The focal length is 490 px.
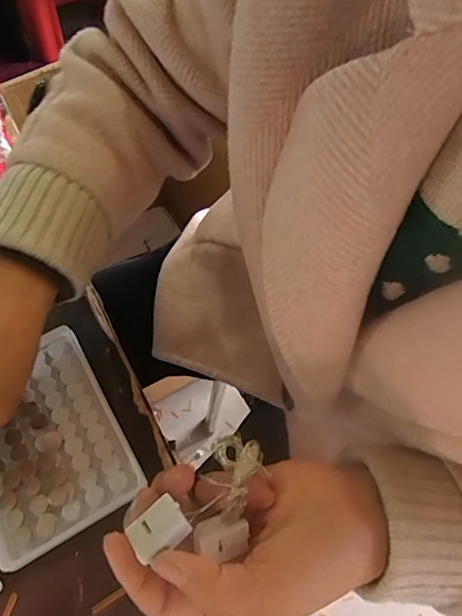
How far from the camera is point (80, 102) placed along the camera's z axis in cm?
30.1

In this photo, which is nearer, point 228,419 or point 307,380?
point 307,380

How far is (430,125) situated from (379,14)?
6.7cm

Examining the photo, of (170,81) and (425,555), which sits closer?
(425,555)

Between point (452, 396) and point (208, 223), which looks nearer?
point (452, 396)

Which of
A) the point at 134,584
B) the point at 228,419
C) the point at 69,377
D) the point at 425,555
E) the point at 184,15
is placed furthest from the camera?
the point at 228,419

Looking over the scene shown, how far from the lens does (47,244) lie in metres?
0.264

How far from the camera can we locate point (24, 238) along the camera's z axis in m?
0.259

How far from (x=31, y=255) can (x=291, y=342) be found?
0.487ft

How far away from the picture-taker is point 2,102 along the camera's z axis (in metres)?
0.481

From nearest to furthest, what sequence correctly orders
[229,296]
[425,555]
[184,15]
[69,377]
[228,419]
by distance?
[425,555] → [184,15] → [69,377] → [229,296] → [228,419]

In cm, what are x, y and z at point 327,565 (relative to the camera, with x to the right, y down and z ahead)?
(4.4, 11.8, 23.2)

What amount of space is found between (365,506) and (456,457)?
53 mm

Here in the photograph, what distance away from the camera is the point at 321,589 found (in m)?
0.231

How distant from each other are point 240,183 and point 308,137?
0.195ft

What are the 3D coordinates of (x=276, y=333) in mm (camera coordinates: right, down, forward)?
(24, 13, 268)

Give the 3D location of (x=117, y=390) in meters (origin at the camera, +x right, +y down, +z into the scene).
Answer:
(-0.081, 0.059, 0.346)

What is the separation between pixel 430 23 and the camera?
0.173 m

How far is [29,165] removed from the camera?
0.924ft

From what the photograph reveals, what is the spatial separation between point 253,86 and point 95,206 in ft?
0.387

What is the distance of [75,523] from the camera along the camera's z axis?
11.62 inches

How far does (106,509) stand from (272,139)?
0.236 m

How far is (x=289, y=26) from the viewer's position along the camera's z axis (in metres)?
0.219
